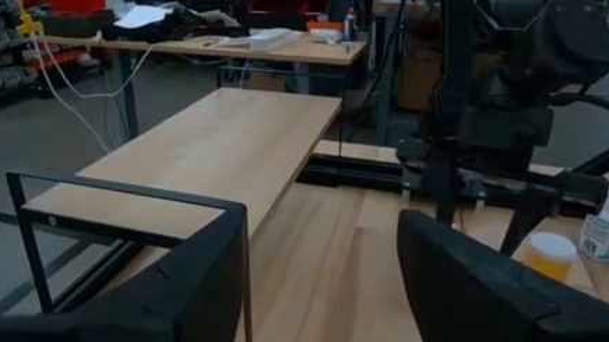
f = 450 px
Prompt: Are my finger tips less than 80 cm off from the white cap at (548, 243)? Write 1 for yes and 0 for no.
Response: 1

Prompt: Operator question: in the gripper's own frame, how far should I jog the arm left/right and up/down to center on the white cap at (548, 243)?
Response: right: 25.9 cm and down: 19.2 cm

